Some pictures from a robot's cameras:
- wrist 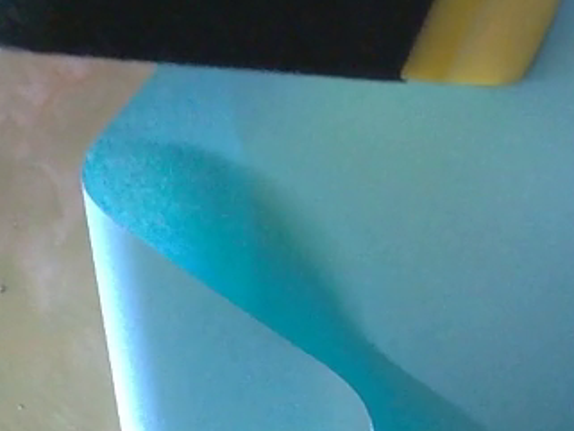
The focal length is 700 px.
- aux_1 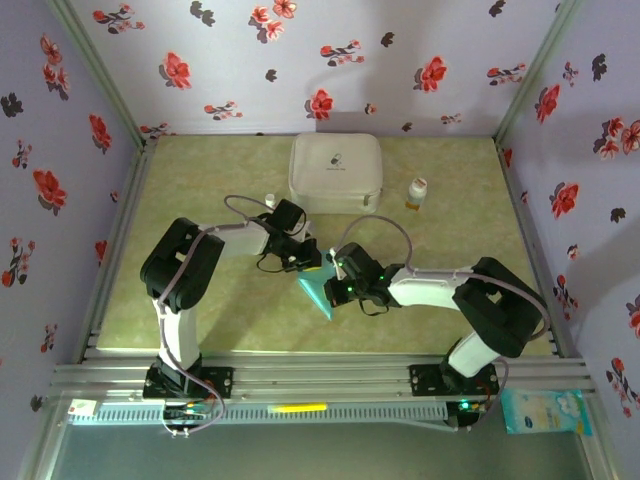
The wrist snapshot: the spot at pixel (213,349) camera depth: 114mm.
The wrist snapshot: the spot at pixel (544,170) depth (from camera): 95mm.
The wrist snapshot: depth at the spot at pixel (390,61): 67mm.
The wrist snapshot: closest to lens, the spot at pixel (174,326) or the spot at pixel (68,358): The spot at pixel (174,326).
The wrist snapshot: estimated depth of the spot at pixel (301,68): 65mm.
